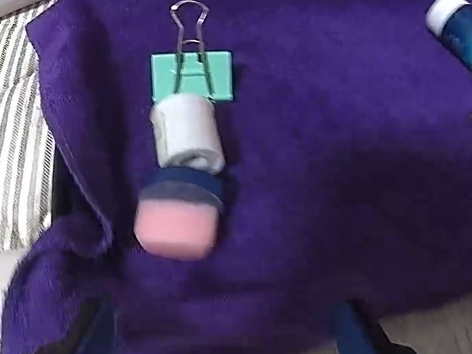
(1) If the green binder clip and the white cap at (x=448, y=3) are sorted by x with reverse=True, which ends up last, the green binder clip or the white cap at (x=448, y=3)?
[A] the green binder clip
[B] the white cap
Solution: [A] the green binder clip
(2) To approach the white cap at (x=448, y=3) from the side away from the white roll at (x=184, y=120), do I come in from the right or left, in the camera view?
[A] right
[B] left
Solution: [A] right
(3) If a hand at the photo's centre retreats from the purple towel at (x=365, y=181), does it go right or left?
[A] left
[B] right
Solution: [A] left
